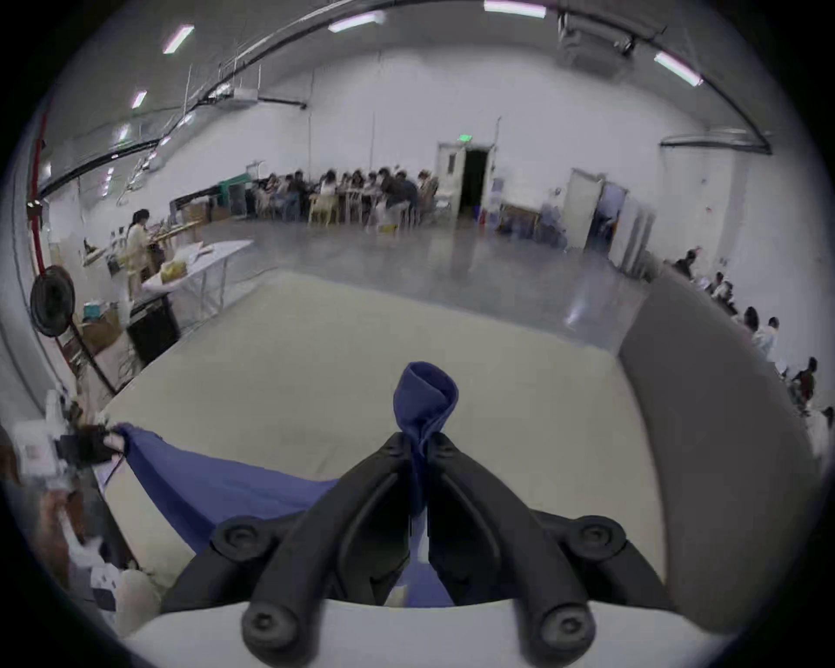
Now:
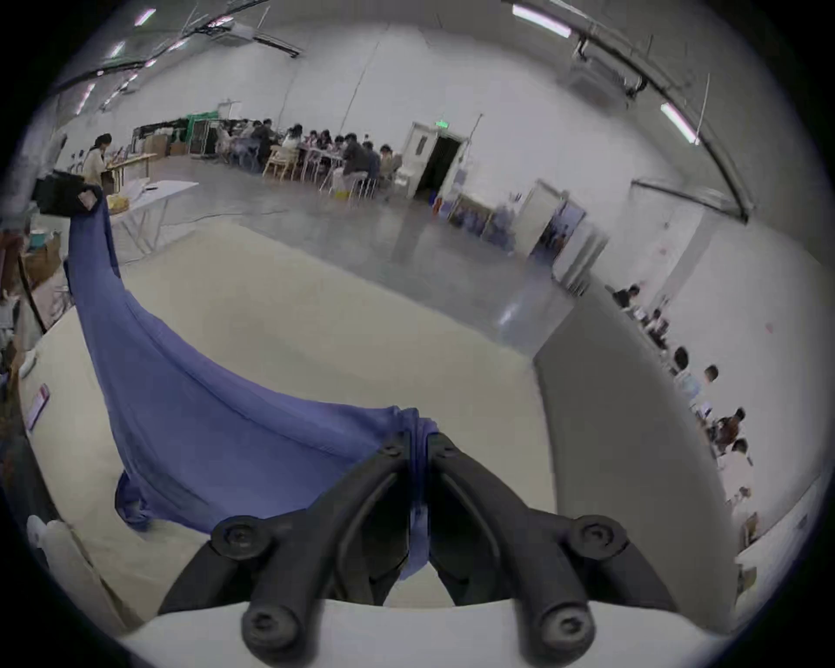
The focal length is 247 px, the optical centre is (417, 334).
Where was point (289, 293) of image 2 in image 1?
[367, 329]
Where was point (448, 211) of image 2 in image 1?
[494, 221]
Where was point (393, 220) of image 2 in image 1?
[444, 241]
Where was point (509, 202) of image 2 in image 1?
[551, 199]
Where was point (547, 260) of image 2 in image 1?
[603, 249]
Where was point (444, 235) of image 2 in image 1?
[496, 246]
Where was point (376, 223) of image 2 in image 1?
[428, 248]
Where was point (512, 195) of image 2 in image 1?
[552, 192]
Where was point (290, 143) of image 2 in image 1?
[327, 189]
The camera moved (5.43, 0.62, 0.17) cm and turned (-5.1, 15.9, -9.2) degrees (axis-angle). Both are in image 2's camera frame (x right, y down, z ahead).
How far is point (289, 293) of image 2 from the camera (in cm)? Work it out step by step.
In image 1: (367, 329)
Lens distortion: too large to triangulate
Depth by eye ~ 87.9 cm
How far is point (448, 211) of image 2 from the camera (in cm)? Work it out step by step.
In image 1: (494, 221)
Lens distortion: too large to triangulate
Depth by eye ~ 602.0 cm
